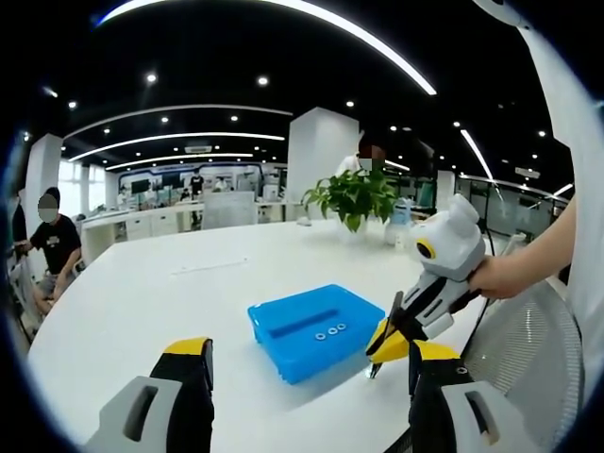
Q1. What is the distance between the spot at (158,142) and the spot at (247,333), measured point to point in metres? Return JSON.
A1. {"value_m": 5.801}

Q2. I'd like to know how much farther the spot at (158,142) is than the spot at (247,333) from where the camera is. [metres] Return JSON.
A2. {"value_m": 3.219}

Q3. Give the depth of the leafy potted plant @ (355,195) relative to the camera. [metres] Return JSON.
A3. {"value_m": 0.702}

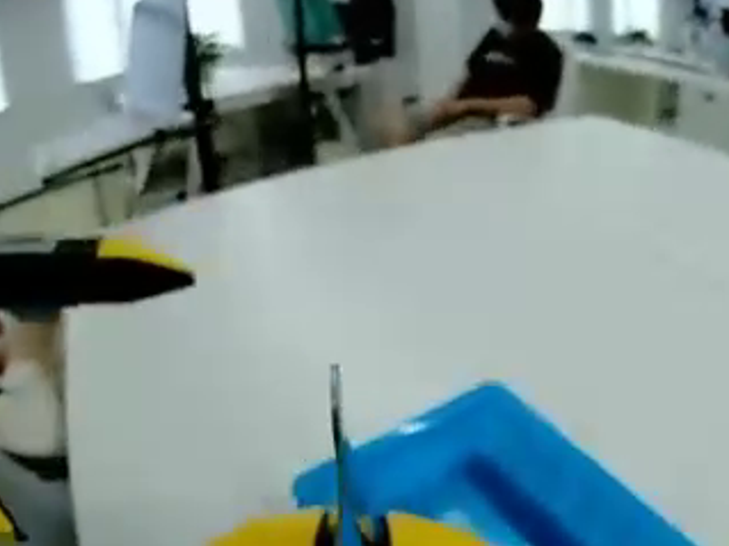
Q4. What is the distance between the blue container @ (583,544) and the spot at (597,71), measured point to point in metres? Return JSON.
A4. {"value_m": 3.383}

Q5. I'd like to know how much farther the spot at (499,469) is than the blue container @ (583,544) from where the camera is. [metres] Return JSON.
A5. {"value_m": 0.052}

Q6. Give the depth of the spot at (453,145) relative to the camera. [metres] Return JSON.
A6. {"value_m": 0.861}

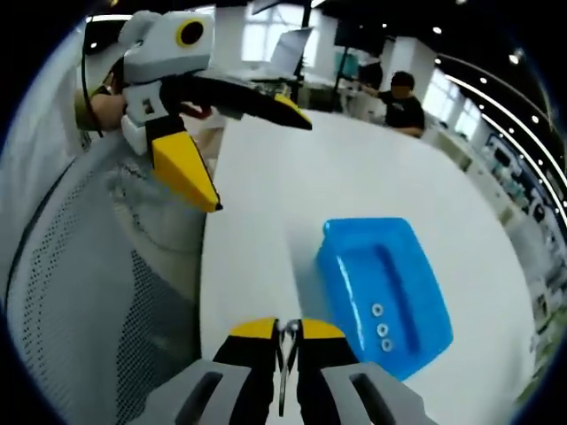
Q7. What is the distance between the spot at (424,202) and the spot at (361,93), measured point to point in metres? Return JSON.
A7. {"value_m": 1.969}

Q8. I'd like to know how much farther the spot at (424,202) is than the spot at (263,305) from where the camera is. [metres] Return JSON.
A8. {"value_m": 0.170}

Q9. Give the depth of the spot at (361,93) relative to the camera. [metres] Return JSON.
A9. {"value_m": 1.595}

